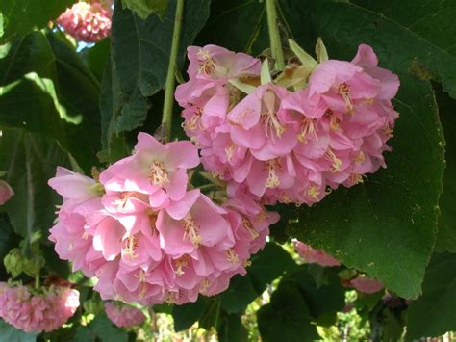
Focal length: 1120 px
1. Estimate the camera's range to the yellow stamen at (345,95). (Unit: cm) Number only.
56.2
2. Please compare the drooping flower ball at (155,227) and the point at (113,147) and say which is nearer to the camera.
drooping flower ball at (155,227)
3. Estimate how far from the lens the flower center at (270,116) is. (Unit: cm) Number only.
55.9
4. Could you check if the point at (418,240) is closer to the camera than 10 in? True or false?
false
